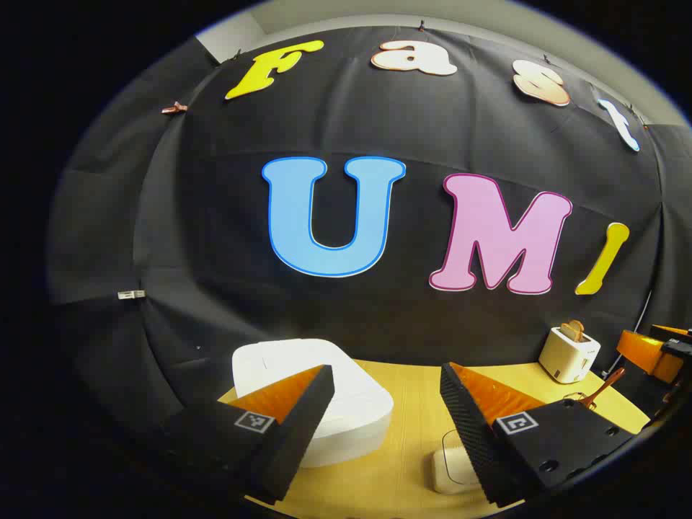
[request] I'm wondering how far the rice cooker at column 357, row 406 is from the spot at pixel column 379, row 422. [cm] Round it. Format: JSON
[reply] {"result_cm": 4}
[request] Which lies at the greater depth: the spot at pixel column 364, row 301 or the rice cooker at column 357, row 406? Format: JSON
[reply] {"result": "spot at pixel column 364, row 301"}
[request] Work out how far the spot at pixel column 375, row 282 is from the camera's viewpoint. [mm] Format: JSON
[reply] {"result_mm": 548}
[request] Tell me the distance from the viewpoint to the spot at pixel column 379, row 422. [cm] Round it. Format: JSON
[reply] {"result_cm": 25}
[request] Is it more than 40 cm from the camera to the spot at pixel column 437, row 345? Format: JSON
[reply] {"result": true}
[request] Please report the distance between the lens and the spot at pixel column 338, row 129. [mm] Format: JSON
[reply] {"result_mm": 460}
